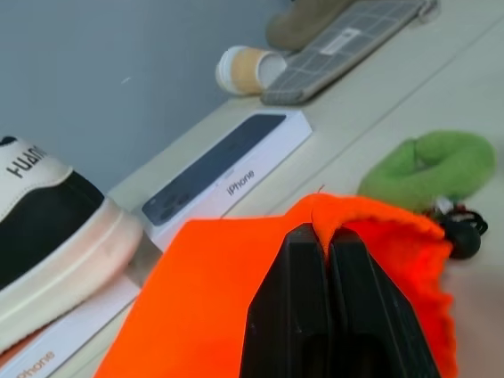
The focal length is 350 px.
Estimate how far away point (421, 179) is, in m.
0.175
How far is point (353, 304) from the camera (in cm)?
6.4
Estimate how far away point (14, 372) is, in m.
0.248
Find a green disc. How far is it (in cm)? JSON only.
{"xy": [434, 163], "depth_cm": 19.1}
